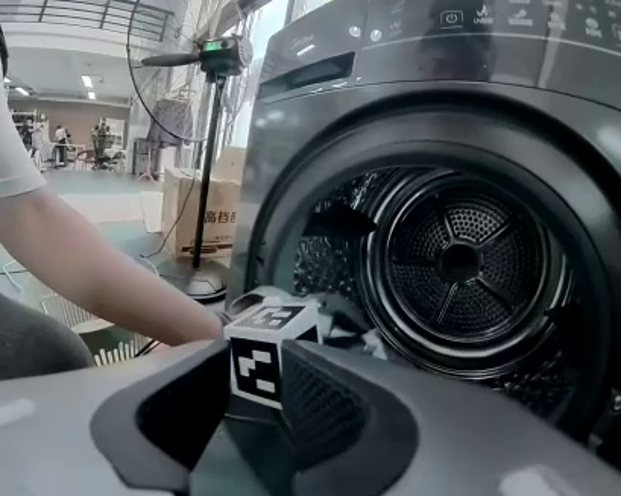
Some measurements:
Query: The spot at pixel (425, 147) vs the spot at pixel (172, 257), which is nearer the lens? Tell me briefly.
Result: The spot at pixel (425, 147) sits closer.
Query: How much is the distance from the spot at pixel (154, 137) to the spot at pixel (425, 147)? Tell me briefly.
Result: Approximately 359.4 centimeters.
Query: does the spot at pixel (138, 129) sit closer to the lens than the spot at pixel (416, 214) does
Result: no
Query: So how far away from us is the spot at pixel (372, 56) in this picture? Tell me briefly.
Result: The depth is 17.7 centimeters.
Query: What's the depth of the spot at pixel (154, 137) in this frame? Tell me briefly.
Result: Somewhere near 253.3 centimeters.
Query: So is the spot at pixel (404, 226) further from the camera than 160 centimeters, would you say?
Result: no
